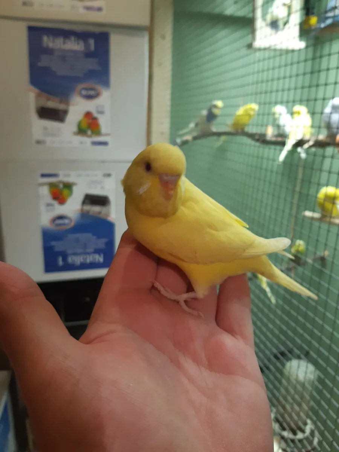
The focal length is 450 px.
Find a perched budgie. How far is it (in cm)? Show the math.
Location: (193, 226)
Endpoints: (127, 171), (315, 298)
Apparent size = √((315 - 127)² + (298 - 171)²) = 227 px
Actual size ≈ 13.0 cm
Distance = focal length · actual size / apparent size = 450 · 13.0 / 227 = 25.8 cm
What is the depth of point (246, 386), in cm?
24.4
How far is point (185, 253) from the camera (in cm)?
25.4
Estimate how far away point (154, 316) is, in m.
0.259
